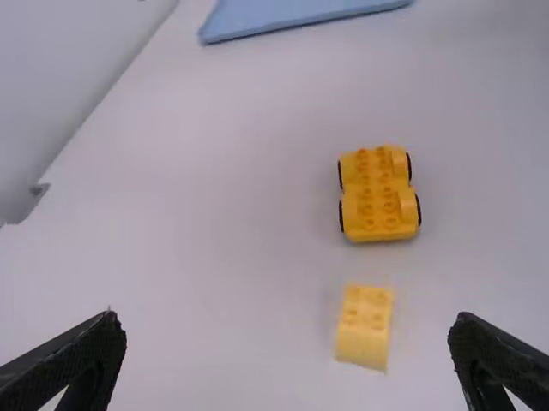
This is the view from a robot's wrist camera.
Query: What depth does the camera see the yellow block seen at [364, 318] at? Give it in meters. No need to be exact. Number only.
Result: 0.21
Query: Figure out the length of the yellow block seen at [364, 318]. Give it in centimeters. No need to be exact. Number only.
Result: 5
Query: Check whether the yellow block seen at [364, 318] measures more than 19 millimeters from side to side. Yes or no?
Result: Yes.
